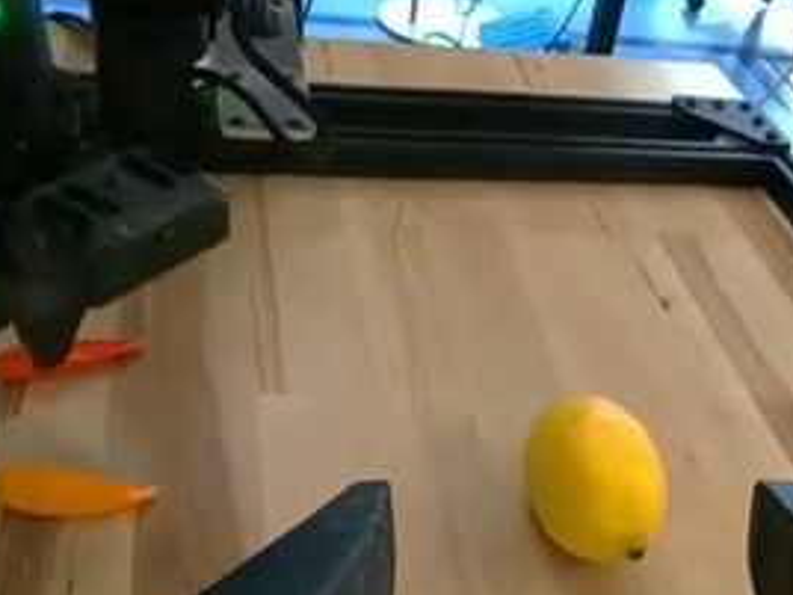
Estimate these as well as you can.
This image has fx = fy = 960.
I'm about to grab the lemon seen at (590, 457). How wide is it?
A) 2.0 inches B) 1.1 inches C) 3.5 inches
A)
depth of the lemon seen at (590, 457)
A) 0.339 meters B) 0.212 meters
A)
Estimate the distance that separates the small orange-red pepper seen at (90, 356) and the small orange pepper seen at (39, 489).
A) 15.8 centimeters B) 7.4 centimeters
B)
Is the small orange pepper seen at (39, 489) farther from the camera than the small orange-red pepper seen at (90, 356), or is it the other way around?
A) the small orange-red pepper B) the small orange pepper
A)
